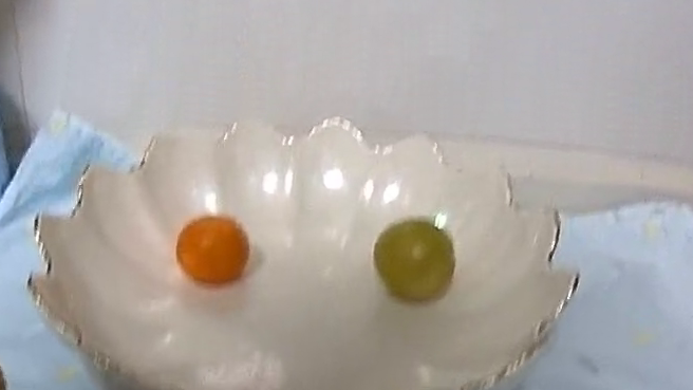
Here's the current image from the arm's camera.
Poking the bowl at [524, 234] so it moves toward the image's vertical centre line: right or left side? Right.
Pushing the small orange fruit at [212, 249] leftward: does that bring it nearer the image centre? No.
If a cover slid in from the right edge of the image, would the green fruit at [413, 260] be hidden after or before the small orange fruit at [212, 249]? Before.
